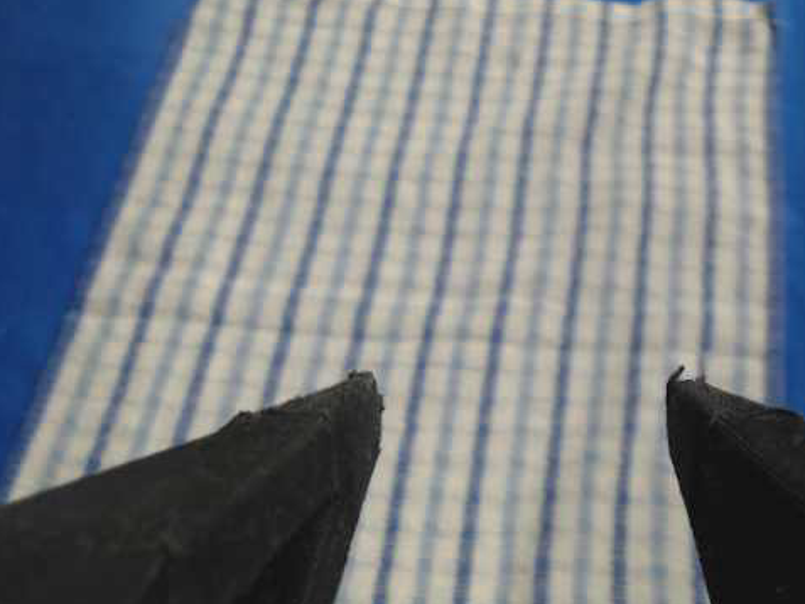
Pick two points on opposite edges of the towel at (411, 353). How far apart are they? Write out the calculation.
Actual span ~ 24.7 cm
Edge pixels: (70, 330), (771, 378)
Span in the image = sqrt((771 - 70)**2 + (378 - 330)**2) = 703 px
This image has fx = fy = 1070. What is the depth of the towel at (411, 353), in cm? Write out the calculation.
Depth = focal length * actual span / span in the image = 1070 * 24.7 / 703 = 37.6 cm
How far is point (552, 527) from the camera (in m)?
0.351
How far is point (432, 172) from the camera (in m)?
0.424
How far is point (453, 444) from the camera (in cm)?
36.5
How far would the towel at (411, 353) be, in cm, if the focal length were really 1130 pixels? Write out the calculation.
Depth = focal length * actual span / span in the image = 1130 * 24.7 / 703 = 39.7 cm
